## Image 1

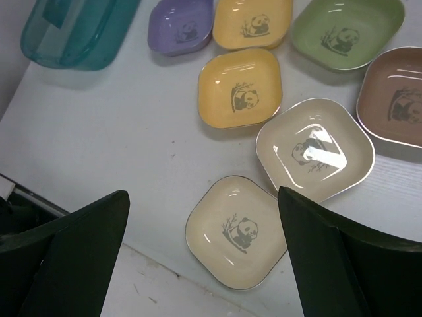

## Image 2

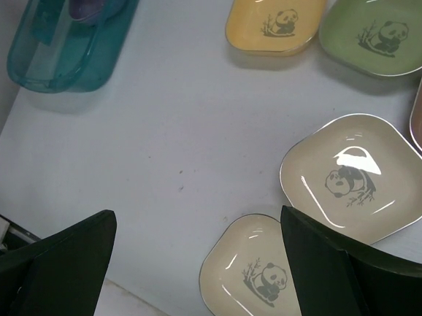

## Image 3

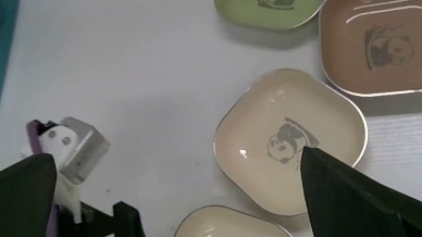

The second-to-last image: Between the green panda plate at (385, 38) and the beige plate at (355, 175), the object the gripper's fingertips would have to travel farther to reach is the green panda plate.
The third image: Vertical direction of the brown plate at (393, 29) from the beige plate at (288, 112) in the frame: up
